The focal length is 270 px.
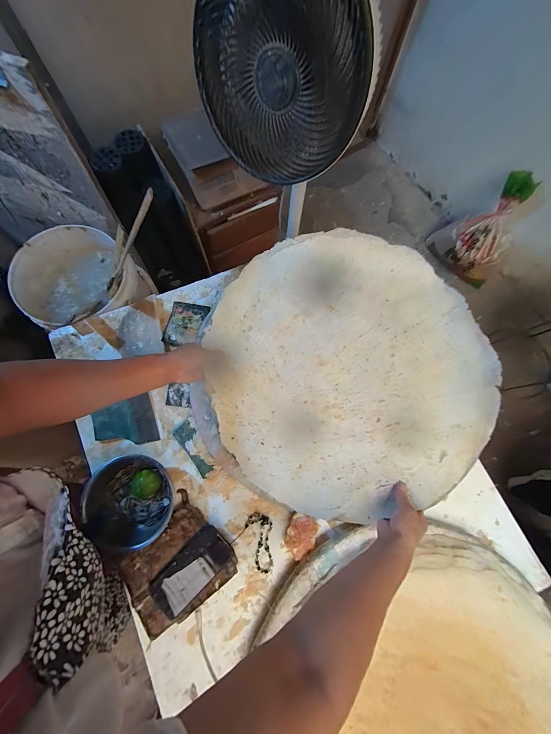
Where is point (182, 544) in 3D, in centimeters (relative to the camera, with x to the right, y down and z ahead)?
(-18.8, 35.6, 53.4)

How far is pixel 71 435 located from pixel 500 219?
208.5 cm

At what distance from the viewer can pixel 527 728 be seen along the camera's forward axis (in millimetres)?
465

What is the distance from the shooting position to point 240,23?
392 mm

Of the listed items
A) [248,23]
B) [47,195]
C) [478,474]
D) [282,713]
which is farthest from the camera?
[47,195]

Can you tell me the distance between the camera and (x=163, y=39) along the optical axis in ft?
2.598

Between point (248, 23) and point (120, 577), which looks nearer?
point (248, 23)

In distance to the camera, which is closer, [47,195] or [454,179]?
[47,195]

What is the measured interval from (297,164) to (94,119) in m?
1.010

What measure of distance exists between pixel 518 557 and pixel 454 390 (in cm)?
38.0

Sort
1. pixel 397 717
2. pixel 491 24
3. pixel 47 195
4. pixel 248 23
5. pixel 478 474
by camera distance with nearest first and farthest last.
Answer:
1. pixel 248 23
2. pixel 397 717
3. pixel 478 474
4. pixel 47 195
5. pixel 491 24

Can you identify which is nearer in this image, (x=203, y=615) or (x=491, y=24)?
(x=203, y=615)

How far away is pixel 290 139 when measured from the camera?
0.474 meters

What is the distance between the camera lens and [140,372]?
1.346 feet

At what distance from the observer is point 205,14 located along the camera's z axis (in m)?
0.382

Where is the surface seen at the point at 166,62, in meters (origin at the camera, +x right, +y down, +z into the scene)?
(-0.349, -0.977, 0.851)

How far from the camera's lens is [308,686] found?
0.258 m

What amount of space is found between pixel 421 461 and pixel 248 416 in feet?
1.162

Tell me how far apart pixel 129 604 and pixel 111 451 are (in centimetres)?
29.0

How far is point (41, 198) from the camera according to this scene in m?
0.779

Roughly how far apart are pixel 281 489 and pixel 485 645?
46.8 cm

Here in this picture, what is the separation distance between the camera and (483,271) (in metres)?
1.350

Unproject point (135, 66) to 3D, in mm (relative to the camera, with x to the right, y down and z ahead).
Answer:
(-442, -946, 836)
